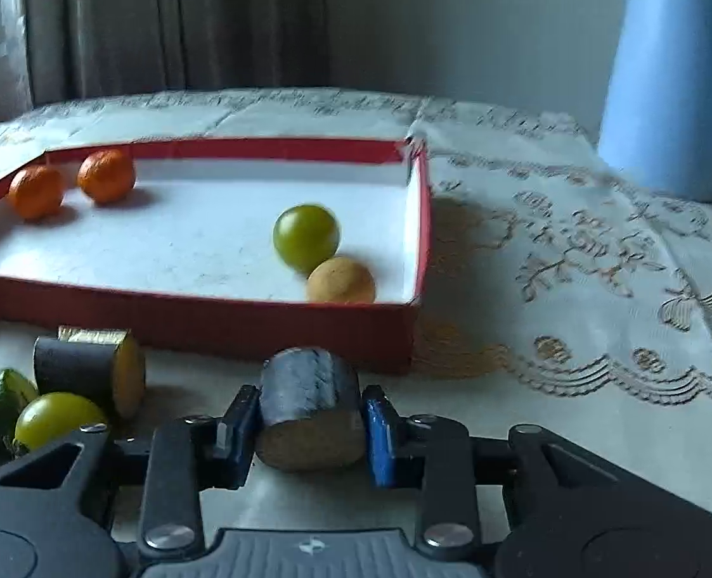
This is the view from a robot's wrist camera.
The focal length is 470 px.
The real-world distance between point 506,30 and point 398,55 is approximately 0.31 meters.
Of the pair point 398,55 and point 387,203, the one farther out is point 398,55.
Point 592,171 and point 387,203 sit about 0.23 meters from each other.
